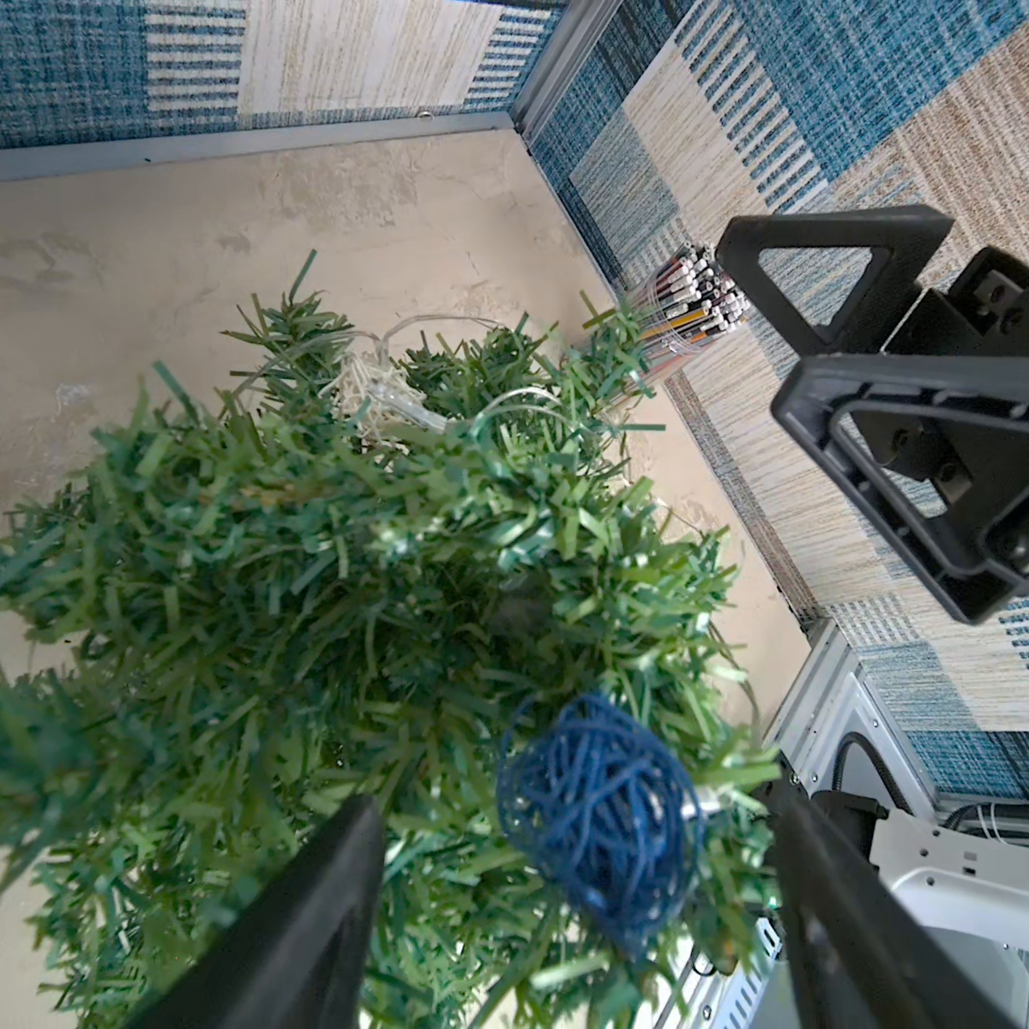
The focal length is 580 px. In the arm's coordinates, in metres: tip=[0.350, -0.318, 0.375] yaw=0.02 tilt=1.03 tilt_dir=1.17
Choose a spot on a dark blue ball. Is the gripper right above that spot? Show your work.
Dark blue ball: pixel (600, 837)
Going straight down, the gripper lands at: (584, 826)
Error right in the image ≈ -0.001 m
Error up in the image ≈ -0.001 m
Image right, in the arm's axes = (cos(yaw), sin(yaw)) = (cos(0.02), sin(0.02)) = (1.000, 0.020)
Image up, in the arm's axes = (-sin(yaw), cos(yaw)) = (-0.020, 1.000)
Move = error right × image right + error up × image up = -0.001 × (1.000, 0.020) + (-0.001) × (-0.020, 1.000) = (-0.001, -0.001) m
Goal = tip + move = (0.350, -0.318) + (-0.001, -0.001) = (0.349, -0.319) m
Length of the move = √((-0.001)² + (-0.001)²) = 0.001 m
Lined up (within 0.02 m)? 0.001 < 0.02, so yes
